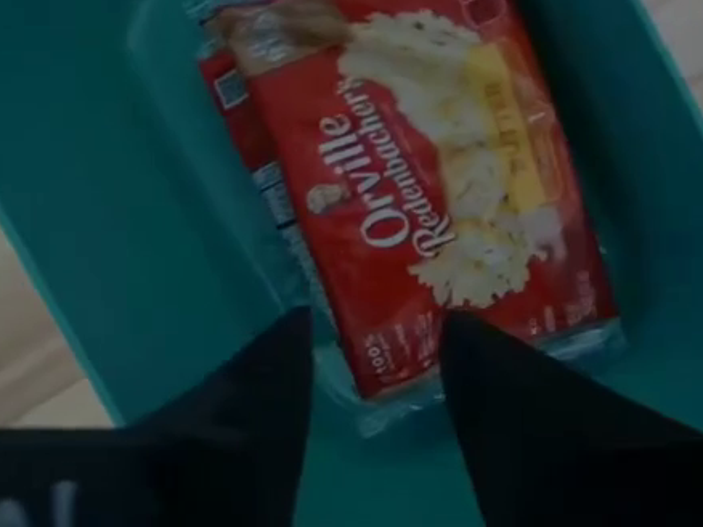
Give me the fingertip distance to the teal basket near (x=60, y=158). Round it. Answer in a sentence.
The teal basket near (x=60, y=158) is located 0.11 m from the end effector's fingertips.

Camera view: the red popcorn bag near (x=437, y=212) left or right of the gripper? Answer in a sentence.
In this image, the red popcorn bag near (x=437, y=212) sits on the gripper's right.

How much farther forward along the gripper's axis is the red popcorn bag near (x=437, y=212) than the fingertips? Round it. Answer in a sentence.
The forward offset of the red popcorn bag near (x=437, y=212) from the gripper's fingertips along the gripper's pointing direction is 0.07 m.

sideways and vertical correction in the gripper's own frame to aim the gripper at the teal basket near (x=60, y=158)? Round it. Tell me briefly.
Move 0.09 m left and 0.03 m up.

